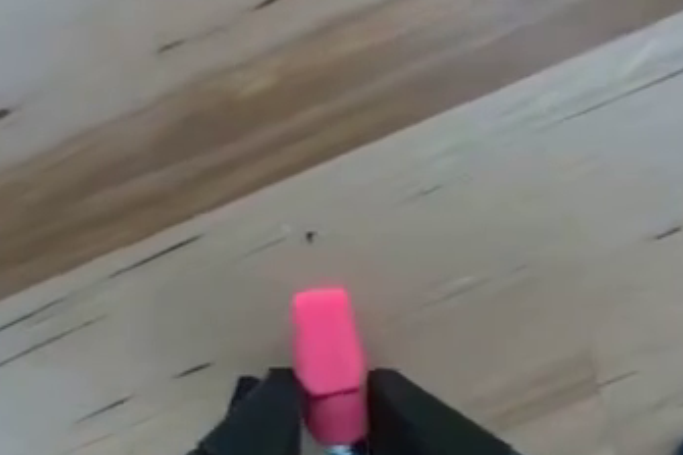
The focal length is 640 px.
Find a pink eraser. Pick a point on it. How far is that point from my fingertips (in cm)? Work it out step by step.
Where the fingertips would meet: at (344, 401), depth ≈ 11.0 cm
Pink eraser: at (330, 365), depth ≈ 9.7 cm
Ahead = object depth − fingertip depth = 9.7 − 11.0 = -1.3 cm
Right of the fingertips ≈ -0.3 cm
Down from the fingertips ≈ -0.8 cm
Distance = √(ahead² + right² + down²) = √((-1.3)² + (-0.3)² + (-0.8)²) = 1.6 cm
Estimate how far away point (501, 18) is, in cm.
8.5
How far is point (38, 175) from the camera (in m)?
0.090
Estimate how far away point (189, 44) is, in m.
0.085
